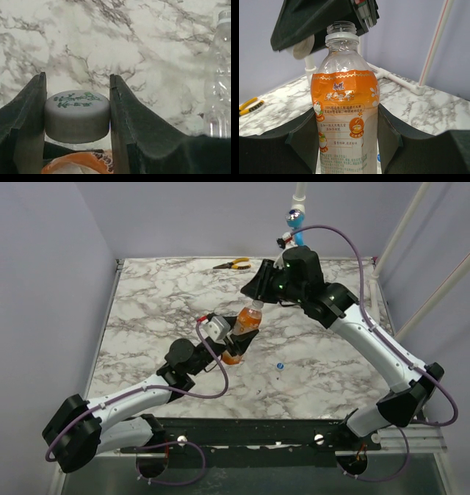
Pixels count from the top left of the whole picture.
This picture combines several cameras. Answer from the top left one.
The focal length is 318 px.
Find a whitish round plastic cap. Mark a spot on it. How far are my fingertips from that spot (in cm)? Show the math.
Where the fingertips would meet: pixel (81, 84), depth ≈ 14.9 cm
Whitish round plastic cap: pixel (76, 117), depth ≈ 12.3 cm
Forward = object depth - fingertip depth = 12.3 - 14.9 = -2.6 cm
Right of the fingertips ≈ -0.1 cm
Down from the fingertips ≈ 0.9 cm
Straight-line distance = sqrt(forward^2 + right^2 + down^2) = sqrt((-2.6)^2 + (-0.1)^2 + 0.9^2) = 2.8 cm
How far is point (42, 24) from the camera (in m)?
0.625
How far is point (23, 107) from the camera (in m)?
0.103
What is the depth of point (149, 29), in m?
0.491
